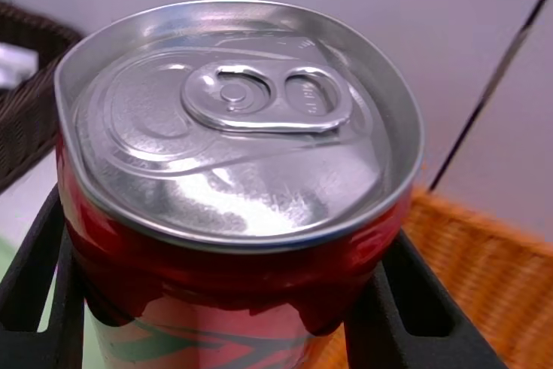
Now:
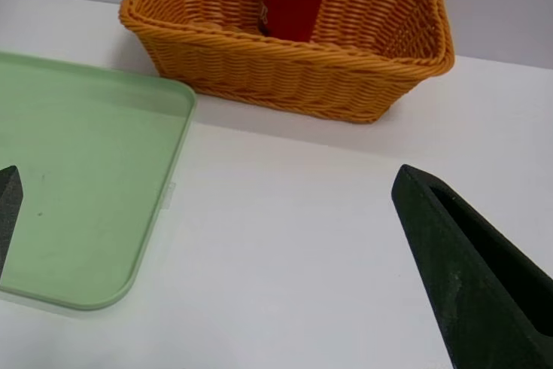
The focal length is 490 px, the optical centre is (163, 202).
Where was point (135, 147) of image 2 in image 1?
out of view
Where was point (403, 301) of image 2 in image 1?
out of view
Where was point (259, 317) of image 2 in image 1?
out of view
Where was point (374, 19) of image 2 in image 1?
out of view
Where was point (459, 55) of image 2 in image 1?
out of view
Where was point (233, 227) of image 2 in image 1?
out of view
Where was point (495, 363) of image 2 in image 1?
on the gripper
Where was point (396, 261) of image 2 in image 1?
out of view
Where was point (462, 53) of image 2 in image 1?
out of view
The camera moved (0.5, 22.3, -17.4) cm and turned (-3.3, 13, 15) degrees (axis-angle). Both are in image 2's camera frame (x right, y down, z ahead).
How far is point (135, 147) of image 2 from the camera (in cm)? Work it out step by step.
Match in image 1: out of view, so can't triangulate
Estimated depth ≈ 44.6 cm
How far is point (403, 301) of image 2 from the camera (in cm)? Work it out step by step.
Match in image 1: out of view, so can't triangulate
Estimated depth ≈ 34.7 cm
